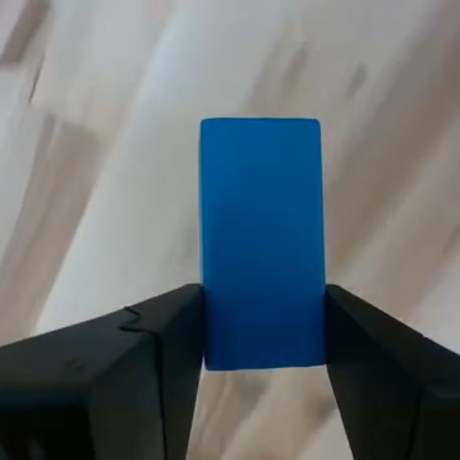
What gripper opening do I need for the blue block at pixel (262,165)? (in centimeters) About 3.0 centimeters
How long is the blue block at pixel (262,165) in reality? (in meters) About 0.061 meters
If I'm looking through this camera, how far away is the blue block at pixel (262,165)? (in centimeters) About 10.3 centimeters
